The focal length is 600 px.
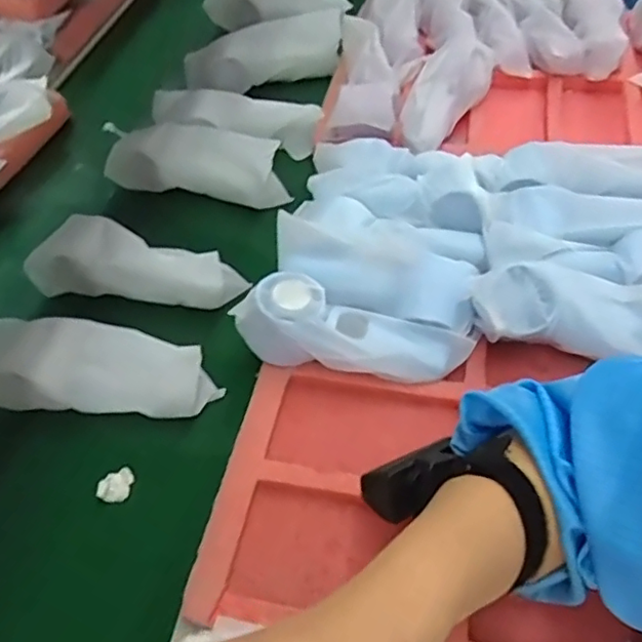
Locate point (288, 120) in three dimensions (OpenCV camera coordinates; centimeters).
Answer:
(-3.6, -22.4, 67.4)

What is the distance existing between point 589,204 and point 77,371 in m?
0.43

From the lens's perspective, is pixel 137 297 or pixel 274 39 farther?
pixel 274 39

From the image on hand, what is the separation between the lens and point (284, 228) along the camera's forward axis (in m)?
0.49

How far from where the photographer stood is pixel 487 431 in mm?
364

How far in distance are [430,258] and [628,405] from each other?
210 millimetres

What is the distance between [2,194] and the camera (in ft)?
2.38

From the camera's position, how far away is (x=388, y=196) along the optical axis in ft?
1.77

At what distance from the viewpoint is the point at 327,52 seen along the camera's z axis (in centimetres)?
76.6

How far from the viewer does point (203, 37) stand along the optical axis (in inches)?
41.73

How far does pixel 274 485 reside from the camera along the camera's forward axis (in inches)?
16.54

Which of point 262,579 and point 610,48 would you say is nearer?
point 262,579

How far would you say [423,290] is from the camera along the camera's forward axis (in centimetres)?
45.9

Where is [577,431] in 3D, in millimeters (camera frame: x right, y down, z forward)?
(135, 58, 307)

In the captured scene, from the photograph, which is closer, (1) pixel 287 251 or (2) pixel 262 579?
(2) pixel 262 579

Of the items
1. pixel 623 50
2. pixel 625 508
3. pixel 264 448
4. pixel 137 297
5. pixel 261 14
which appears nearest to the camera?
pixel 625 508

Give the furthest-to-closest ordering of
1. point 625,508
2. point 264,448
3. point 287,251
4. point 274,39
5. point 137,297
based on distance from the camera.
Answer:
point 274,39, point 137,297, point 287,251, point 264,448, point 625,508

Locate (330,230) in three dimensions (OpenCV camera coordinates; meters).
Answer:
(0.008, -0.074, 0.487)

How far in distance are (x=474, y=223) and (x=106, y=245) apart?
330 mm

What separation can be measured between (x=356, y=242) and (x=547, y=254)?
0.16 meters

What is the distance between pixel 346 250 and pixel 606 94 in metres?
0.41

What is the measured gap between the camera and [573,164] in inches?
21.09

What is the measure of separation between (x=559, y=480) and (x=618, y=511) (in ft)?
0.12
